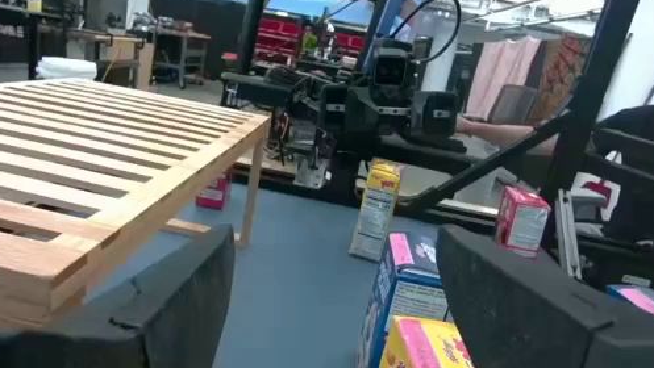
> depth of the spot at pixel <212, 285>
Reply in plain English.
Around 8.6 centimetres.
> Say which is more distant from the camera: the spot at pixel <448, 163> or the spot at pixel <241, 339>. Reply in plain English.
It would be the spot at pixel <448, 163>.
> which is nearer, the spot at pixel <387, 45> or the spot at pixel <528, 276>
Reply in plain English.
Looks like the spot at pixel <528, 276>.
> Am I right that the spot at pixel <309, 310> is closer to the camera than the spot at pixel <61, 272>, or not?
nope
